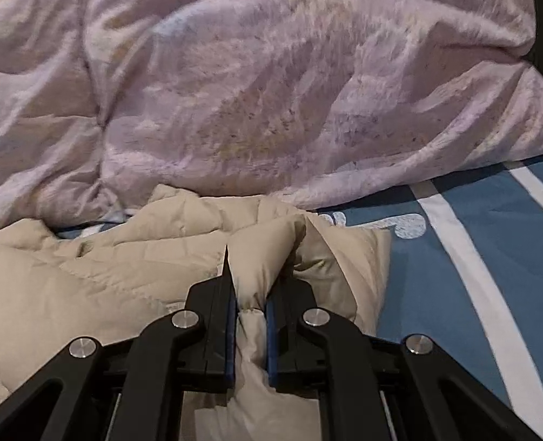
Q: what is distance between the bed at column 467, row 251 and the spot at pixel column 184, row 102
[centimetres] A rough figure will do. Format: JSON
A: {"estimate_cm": 30}
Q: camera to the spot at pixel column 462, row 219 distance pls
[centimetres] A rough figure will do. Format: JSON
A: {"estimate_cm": 28}
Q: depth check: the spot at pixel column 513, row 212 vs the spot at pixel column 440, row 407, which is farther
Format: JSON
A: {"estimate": "spot at pixel column 513, row 212"}
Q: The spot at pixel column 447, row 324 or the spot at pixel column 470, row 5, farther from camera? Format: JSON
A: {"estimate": "spot at pixel column 470, row 5"}
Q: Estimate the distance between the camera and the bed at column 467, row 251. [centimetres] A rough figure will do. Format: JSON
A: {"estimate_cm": 26}
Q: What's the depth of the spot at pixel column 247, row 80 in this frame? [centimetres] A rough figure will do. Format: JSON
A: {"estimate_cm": 27}
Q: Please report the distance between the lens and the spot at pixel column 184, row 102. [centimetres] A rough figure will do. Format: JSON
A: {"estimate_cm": 30}
